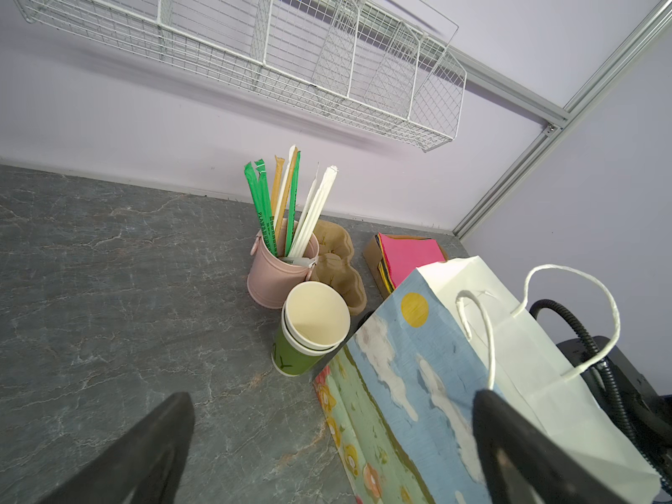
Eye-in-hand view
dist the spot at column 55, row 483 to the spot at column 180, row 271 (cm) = 26.0
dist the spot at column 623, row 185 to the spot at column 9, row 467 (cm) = 107.7
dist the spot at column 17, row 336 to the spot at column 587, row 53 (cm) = 109.6
